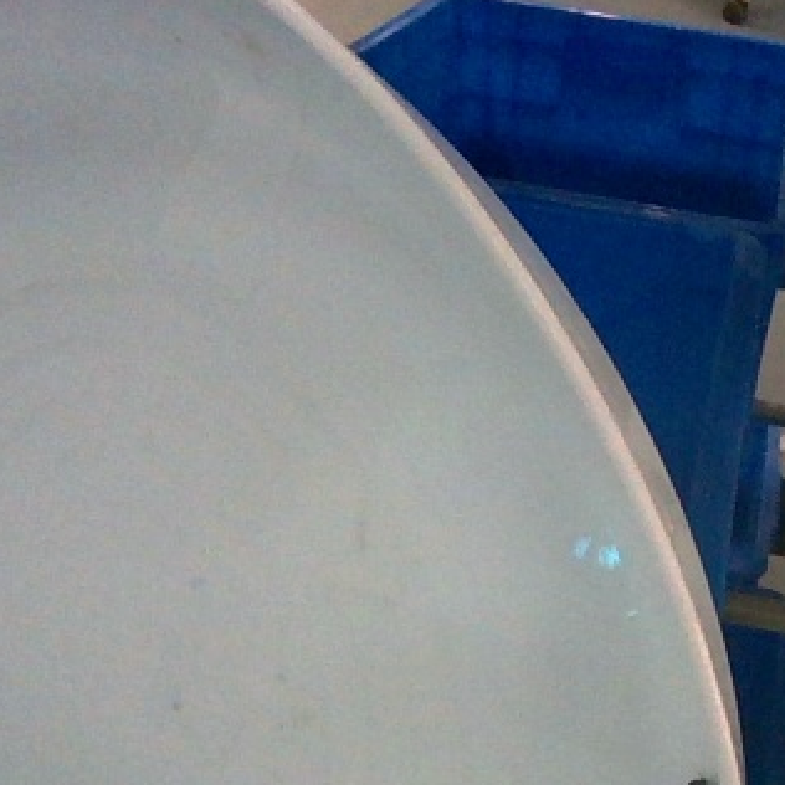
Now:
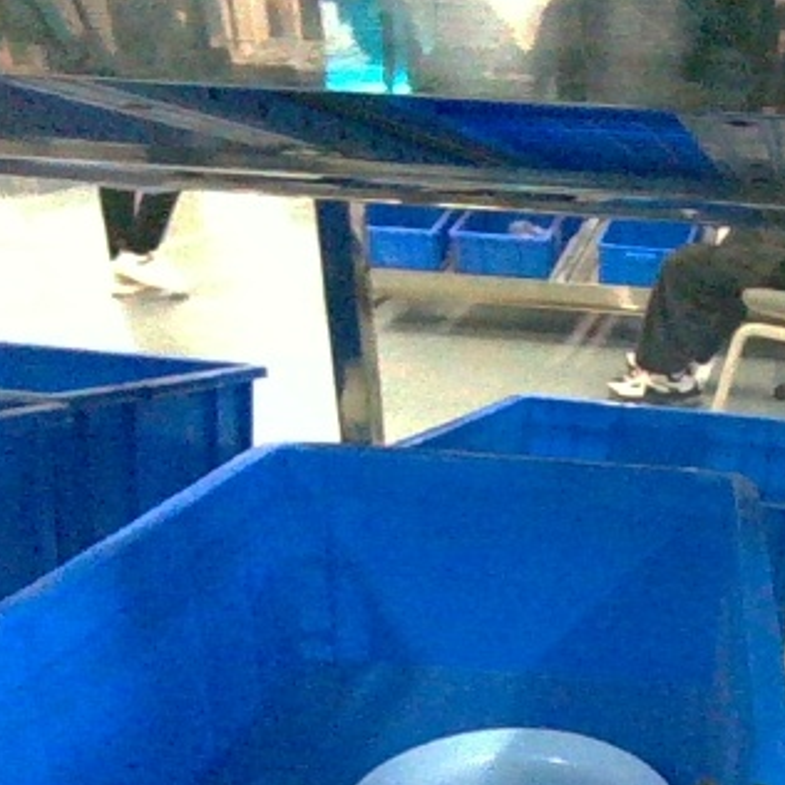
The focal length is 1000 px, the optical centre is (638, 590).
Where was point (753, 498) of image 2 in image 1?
[726, 227]
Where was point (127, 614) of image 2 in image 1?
out of view
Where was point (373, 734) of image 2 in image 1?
hidden
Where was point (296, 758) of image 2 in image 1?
hidden
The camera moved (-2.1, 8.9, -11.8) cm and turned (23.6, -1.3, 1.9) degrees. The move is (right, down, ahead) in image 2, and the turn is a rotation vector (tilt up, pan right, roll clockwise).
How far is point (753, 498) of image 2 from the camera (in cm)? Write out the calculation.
Same point in image 1: (726, 227)
Lens distortion: small
Without the rotation = (726, 227) rotated by (-23.6, 1.3, -1.9) degrees = (739, 651)
Parallax in y = 651 − 498 = 153 px
Pixels from centre = 651 − 590 = 61 px
Depth = (focal length × move down − pixels from centre × move ahead) ÷ parallax = (1000 × 8.9 − 61 × (-11.8)) ÷ 153 = (8900 − (-719.8)) ÷ 153 = 9619.8 ÷ 153 = 62.9 cm
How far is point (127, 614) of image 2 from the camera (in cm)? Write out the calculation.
Same point in image 1: out of view, so can't triangulate
Depth ≈ 48.3 cm
